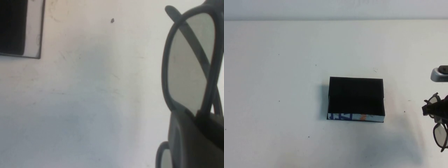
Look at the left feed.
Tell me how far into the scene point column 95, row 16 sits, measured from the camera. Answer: Along the camera's viewing axis, point column 95, row 16 is 20.7 cm out.
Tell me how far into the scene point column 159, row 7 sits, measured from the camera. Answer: Along the camera's viewing axis, point column 159, row 7 is 20.5 cm out.
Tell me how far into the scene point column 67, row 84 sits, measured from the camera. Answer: Along the camera's viewing axis, point column 67, row 84 is 21.0 cm out.
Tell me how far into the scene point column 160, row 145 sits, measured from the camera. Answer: Along the camera's viewing axis, point column 160, row 145 is 20.7 cm out.
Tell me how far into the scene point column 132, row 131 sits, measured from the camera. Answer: Along the camera's viewing axis, point column 132, row 131 is 21.1 cm out.
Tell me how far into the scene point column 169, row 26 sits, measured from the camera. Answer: Along the camera's viewing axis, point column 169, row 26 is 20.5 cm out.
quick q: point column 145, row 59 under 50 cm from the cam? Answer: yep
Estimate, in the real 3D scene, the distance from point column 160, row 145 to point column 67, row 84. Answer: Point column 160, row 145 and point column 67, row 84 sit about 11.0 cm from each other.
